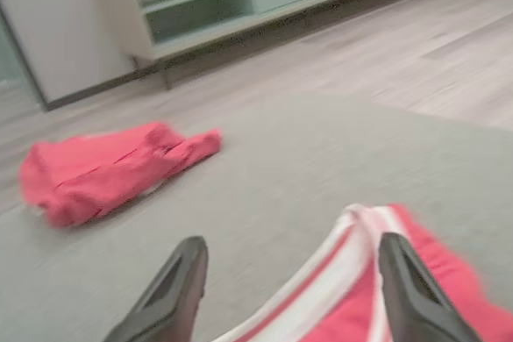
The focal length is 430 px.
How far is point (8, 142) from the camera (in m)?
1.702
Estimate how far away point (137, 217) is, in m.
0.344
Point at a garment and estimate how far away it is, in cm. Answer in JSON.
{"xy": [81, 174], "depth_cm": 34.8}
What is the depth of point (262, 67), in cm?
191.7
